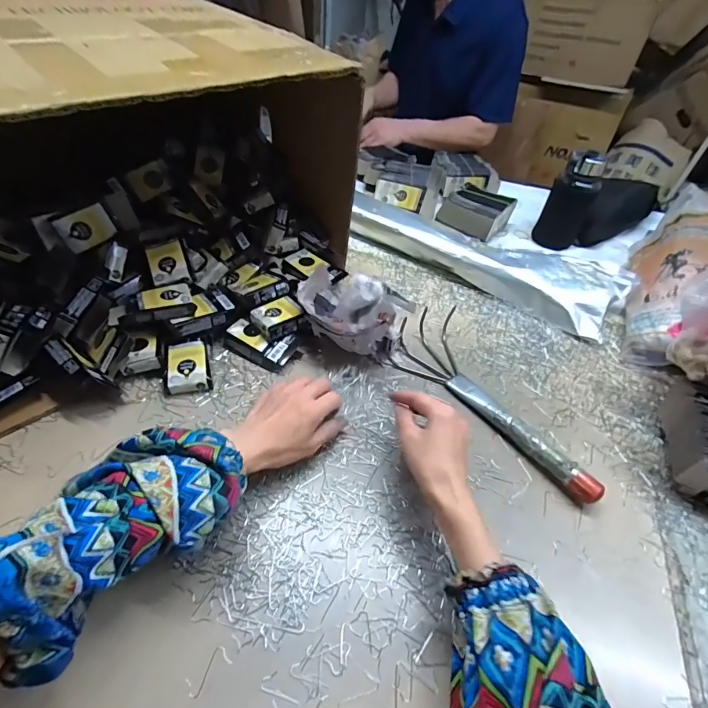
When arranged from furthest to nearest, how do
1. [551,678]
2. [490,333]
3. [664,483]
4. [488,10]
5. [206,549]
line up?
[488,10] > [490,333] > [664,483] > [206,549] > [551,678]

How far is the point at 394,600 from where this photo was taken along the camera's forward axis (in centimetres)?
36.8

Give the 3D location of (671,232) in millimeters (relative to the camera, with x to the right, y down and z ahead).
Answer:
(533, -204, 678)

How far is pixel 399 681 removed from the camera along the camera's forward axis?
32.8 cm

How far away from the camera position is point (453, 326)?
2.083 ft

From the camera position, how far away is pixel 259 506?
0.418 metres

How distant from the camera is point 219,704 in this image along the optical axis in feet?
1.020

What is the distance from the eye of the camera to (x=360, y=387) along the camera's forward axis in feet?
1.750

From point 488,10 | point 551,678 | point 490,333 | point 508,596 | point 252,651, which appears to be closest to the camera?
point 551,678

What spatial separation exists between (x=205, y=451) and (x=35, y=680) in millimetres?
167

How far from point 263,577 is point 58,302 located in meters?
0.398

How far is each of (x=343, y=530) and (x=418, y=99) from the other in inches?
48.36

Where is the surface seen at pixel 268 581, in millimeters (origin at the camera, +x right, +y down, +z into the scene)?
(-78, 209, 370)

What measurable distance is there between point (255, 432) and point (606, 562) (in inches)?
14.74

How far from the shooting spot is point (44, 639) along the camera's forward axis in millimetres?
230

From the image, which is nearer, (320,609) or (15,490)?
(320,609)

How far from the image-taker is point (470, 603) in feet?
0.960

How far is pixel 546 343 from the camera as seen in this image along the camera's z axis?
625 mm

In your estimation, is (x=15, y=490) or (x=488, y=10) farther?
(x=488, y=10)

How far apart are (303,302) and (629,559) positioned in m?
0.461

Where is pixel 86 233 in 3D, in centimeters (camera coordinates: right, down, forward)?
(-35.6, -16.1, 53.7)

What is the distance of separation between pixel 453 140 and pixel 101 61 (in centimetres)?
91.7
